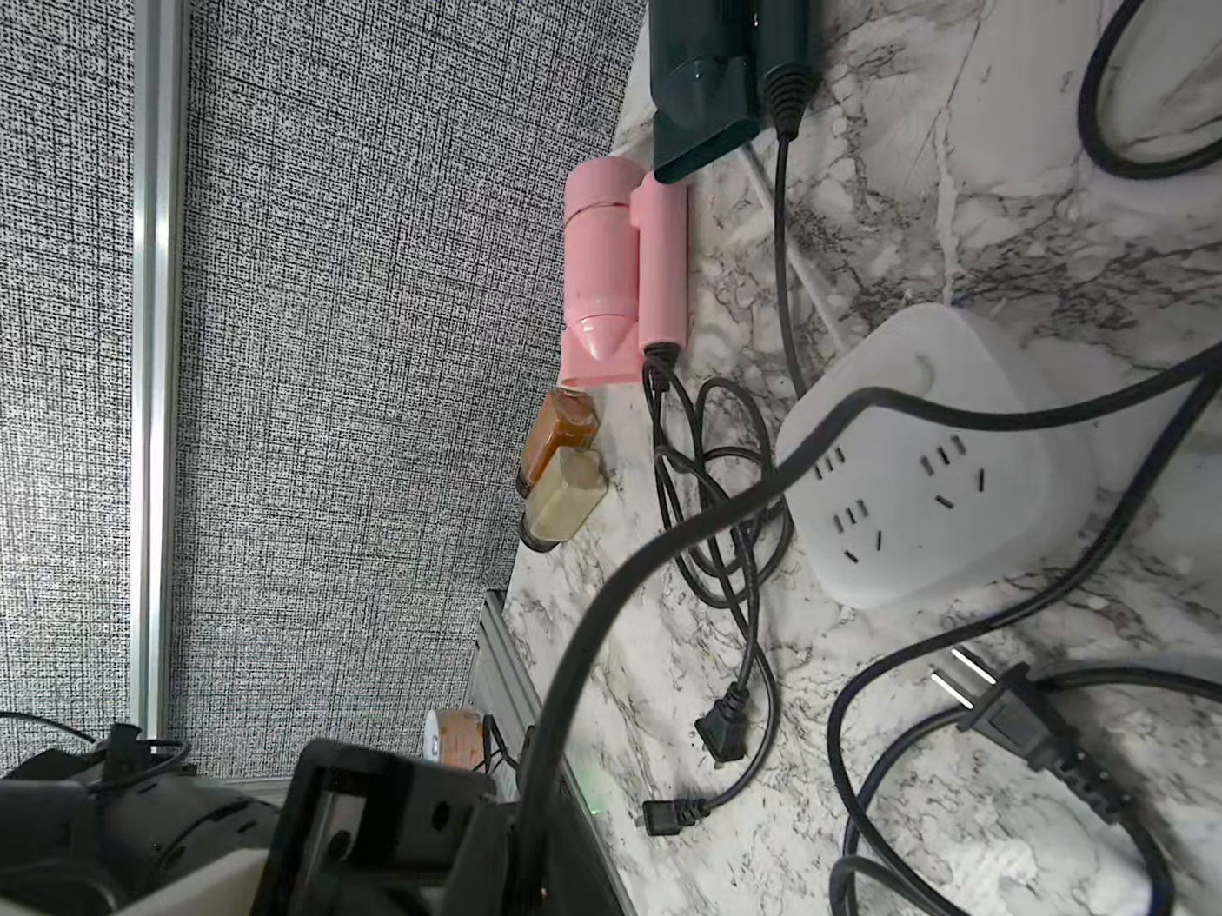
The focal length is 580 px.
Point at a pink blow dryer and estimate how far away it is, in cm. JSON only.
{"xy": [627, 215], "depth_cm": 44.0}
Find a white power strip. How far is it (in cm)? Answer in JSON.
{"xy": [928, 508], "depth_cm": 21.9}
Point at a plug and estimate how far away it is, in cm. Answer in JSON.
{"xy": [720, 729], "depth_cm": 33.0}
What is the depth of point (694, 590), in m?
0.379
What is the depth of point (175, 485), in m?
0.621
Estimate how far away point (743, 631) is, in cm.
31.9
